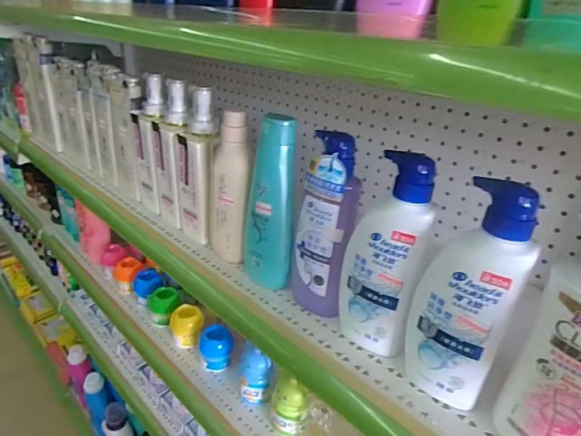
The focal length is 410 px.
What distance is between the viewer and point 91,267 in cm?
103.0

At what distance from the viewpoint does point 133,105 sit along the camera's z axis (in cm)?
66.8

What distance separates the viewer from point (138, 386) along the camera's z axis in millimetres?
1068

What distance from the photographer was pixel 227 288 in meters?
0.544

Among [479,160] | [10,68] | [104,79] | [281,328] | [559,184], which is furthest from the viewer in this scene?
[10,68]

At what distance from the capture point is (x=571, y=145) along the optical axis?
0.530 m

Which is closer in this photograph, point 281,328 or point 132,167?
point 281,328

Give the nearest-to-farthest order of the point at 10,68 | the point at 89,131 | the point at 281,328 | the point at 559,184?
the point at 281,328, the point at 559,184, the point at 89,131, the point at 10,68

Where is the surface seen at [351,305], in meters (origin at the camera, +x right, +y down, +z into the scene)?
(0.067, 0.097, 0.459)

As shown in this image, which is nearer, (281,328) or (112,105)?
(281,328)

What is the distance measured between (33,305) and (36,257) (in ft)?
1.410

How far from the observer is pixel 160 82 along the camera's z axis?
63.8cm

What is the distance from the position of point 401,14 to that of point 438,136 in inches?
13.84

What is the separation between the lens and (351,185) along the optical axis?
0.443m

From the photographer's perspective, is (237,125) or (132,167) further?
(132,167)

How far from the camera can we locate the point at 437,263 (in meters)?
0.375

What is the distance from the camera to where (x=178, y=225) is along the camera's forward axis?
2.216ft

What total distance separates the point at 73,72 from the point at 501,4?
79.9cm

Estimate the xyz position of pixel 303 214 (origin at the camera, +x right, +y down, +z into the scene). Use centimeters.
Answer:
(1.4, -0.3, 46.9)

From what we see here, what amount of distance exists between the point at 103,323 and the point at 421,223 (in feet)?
3.677

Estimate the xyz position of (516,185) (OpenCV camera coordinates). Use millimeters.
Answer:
(173, -25, 329)

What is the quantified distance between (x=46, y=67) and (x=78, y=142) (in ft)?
0.600

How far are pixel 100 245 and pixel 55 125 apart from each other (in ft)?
1.048
